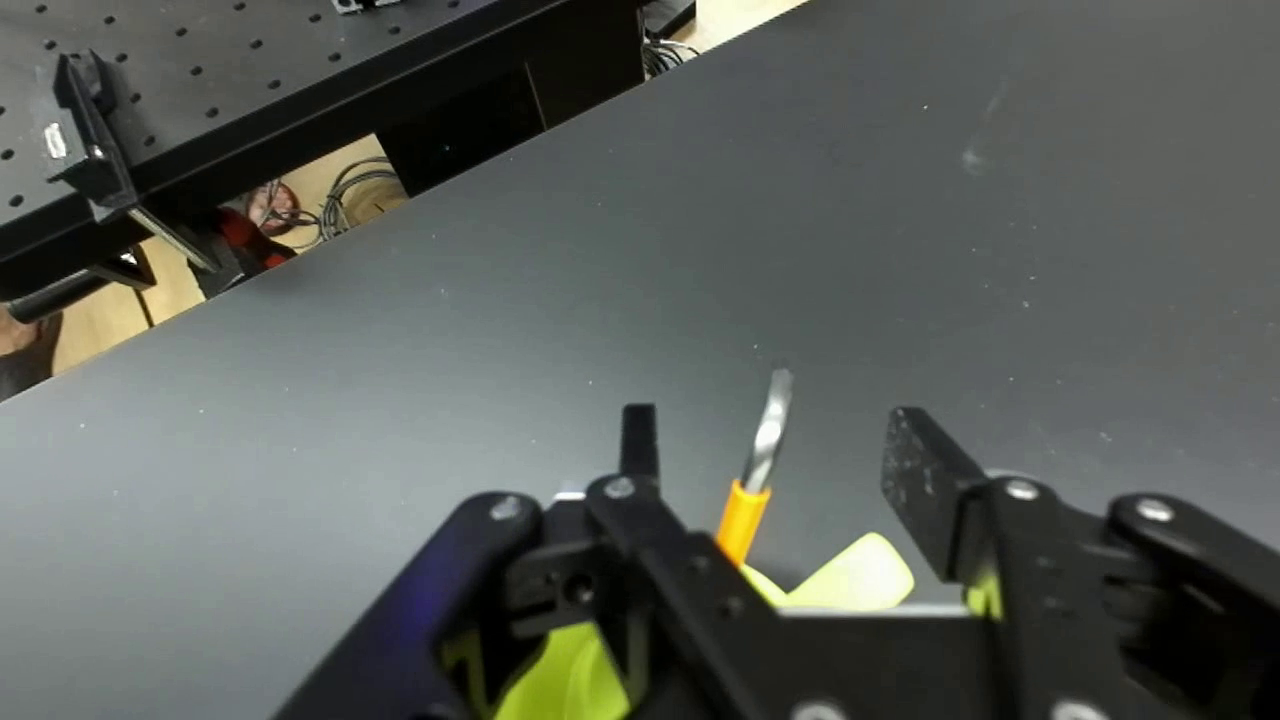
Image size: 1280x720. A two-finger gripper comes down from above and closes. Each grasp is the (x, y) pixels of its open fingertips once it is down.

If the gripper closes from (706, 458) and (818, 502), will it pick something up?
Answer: Yes

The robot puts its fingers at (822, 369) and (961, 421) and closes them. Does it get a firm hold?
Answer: No

